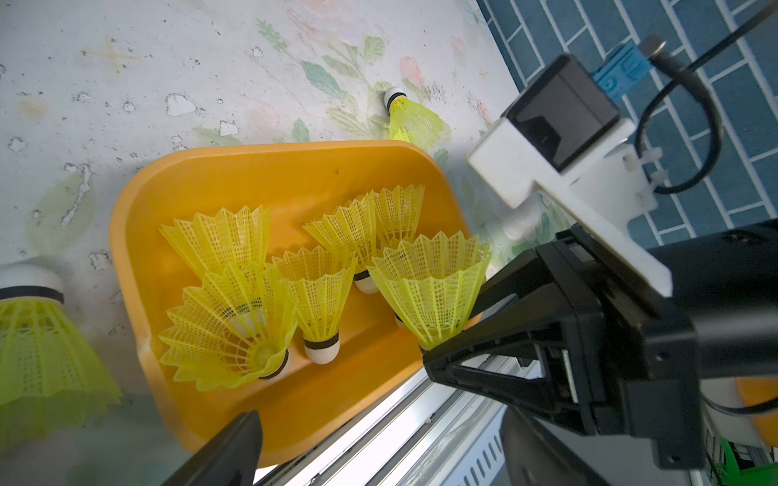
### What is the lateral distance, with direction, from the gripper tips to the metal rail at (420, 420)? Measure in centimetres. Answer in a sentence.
The lateral shift required before the jaws line up with the metal rail at (420, 420) is 3.8 centimetres right.

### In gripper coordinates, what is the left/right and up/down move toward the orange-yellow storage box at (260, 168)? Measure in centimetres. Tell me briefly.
You'd move 8.0 centimetres left and 5.6 centimetres up.

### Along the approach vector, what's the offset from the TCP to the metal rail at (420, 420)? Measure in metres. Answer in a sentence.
Only counting the approach direction, the metal rail at (420, 420) is forward of the fingertip plane by 0.101 metres.

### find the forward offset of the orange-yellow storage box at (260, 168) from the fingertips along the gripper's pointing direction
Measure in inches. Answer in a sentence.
The remaining forward travel before the fingers are even with the orange-yellow storage box at (260, 168) is 5.0 inches.

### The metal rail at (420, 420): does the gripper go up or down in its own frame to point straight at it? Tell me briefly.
Go down.

